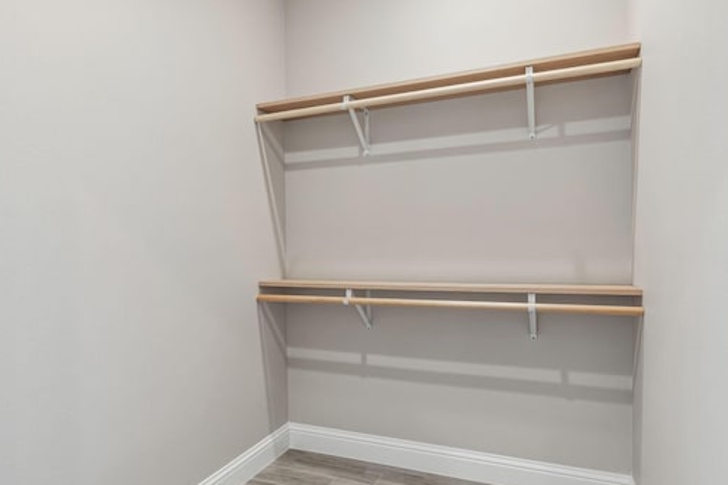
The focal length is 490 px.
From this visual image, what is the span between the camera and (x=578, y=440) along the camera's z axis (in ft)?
6.89

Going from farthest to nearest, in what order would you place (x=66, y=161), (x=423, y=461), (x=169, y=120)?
(x=423, y=461)
(x=169, y=120)
(x=66, y=161)

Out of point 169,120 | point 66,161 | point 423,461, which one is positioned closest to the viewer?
point 66,161

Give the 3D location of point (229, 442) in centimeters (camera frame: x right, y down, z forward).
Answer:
(-60, 88, 213)

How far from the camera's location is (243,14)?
2314mm

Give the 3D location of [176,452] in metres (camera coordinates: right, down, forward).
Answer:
(-0.72, 0.81, 1.84)

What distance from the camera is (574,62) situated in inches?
76.8

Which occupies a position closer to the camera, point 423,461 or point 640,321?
point 640,321

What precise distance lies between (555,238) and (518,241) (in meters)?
0.15

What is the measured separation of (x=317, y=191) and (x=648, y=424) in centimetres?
170

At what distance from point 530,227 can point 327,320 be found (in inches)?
42.4

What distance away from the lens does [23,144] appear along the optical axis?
51.4 inches

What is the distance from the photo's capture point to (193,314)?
195 cm

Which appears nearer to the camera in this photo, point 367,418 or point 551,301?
point 551,301

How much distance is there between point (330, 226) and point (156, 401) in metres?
1.18

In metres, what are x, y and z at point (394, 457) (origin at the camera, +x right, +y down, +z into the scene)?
(0.14, 1.04, 2.38)

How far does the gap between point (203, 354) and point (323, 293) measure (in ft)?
2.30

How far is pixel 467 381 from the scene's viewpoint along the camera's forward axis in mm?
2267

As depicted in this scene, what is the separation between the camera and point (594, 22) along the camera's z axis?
209 centimetres

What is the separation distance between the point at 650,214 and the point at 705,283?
2.03 feet

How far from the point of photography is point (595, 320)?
2079mm

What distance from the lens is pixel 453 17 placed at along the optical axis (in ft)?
7.54

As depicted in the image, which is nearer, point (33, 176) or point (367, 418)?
point (33, 176)
